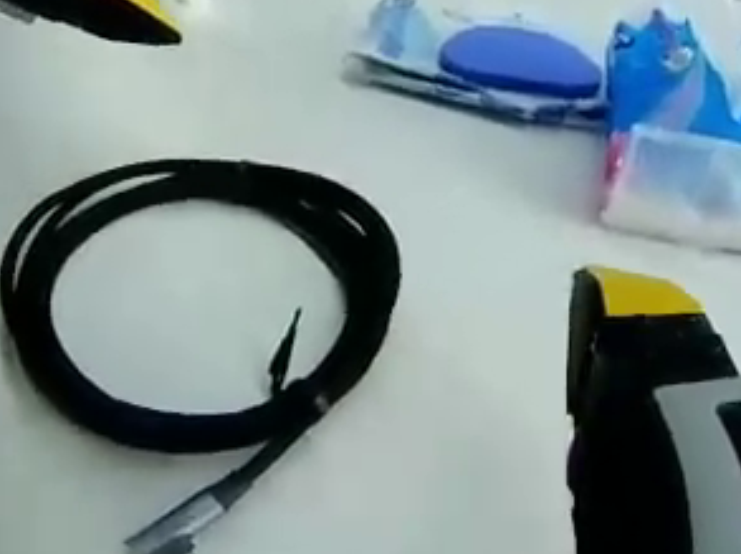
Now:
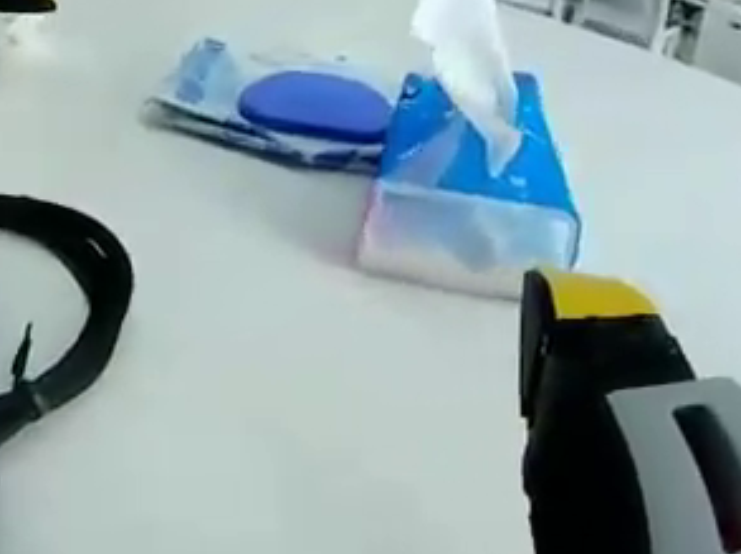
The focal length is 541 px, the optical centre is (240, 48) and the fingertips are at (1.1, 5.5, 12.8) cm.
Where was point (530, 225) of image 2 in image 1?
out of view
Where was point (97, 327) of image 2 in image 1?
[364, 314]
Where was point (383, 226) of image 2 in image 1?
[634, 175]
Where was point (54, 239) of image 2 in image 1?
[285, 209]
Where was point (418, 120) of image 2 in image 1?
[633, 69]
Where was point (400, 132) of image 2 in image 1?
[623, 82]
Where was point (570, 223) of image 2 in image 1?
out of view
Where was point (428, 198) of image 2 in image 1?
[678, 144]
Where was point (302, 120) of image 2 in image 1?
[510, 74]
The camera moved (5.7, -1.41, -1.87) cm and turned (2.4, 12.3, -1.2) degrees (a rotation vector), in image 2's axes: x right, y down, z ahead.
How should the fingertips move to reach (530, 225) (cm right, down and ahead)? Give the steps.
Match in image 1: out of view, so can't triangulate
Depth by eye ≈ 19.8 cm
Right of the camera ≈ 12.3 cm
Down from the camera ≈ 7.6 cm
From the fingertips = (right, down, depth) - fingertips = (12.3, 7.6, 19.8) - (1.1, 5.5, 12.8) = (11.2, 2.1, 7.0) cm
If I closed now, would that point be between the fingertips? no
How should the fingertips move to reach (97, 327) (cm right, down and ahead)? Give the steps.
Match in image 1: (364, 314)
Lens distortion: too large to triangulate
Depth by eye ≈ 17.0 cm
Right of the camera ≈ -5.1 cm
Down from the camera ≈ 10.0 cm
From the fingertips = (right, down, depth) - fingertips = (-5.1, 10.0, 17.0) - (1.1, 5.5, 12.8) = (-6.2, 4.5, 4.2) cm
If I closed now, would that point be between the fingertips? no
